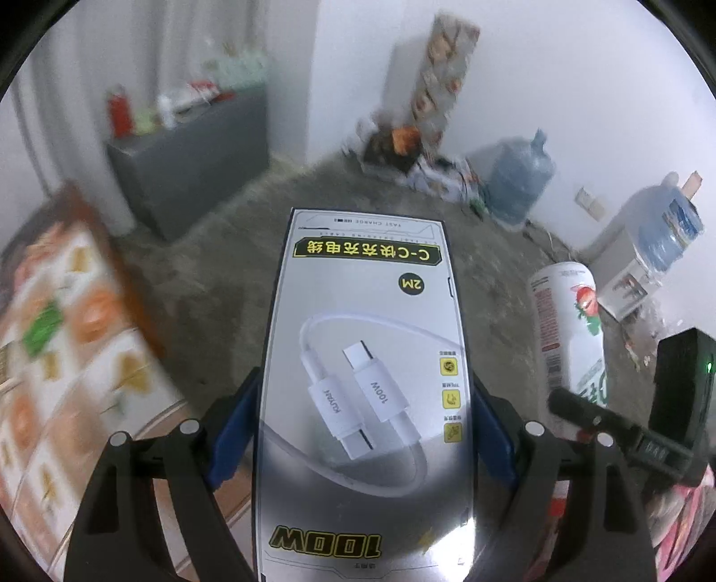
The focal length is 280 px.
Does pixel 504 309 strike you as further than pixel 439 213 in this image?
No

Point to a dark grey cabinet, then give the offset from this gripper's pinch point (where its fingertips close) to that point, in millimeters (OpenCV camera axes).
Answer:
(188, 179), offset (-553, -434, 582)

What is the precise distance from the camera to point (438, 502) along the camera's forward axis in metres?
0.071

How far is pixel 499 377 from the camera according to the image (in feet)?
2.441

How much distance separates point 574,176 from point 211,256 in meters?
1.565

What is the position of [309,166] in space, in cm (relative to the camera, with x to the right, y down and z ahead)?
(-21.6, -60.9, 112.0)

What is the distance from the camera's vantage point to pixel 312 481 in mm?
74

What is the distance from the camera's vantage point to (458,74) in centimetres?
77.1

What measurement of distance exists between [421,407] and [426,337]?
0.088 ft

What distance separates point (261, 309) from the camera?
2.436ft

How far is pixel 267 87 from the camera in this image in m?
0.823

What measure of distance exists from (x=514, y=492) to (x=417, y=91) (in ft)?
4.262

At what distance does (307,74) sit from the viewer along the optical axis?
2.421 feet

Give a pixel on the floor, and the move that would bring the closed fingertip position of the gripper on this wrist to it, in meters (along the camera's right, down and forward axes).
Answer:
[251, 269], offset (-0.329, -0.136, 0.673)

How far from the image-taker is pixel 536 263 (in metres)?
1.039

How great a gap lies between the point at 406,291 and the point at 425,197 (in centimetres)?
113.5

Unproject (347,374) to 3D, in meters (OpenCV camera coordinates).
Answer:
(-0.004, 0.025, 0.093)

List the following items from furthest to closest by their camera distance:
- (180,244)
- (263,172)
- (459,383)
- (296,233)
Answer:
(263,172) → (180,244) → (296,233) → (459,383)

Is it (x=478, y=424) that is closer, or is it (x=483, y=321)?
(x=478, y=424)
